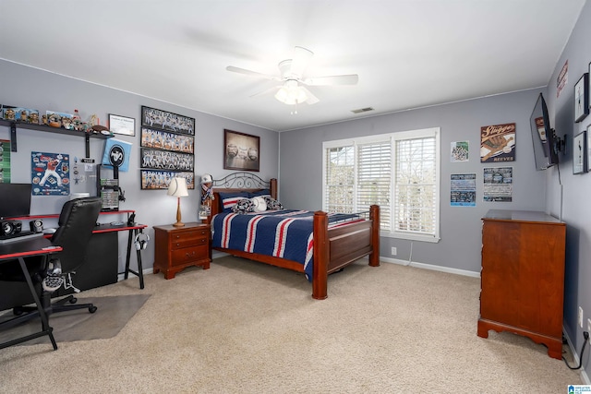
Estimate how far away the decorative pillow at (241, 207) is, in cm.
459.4
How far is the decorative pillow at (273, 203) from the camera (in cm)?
519.3
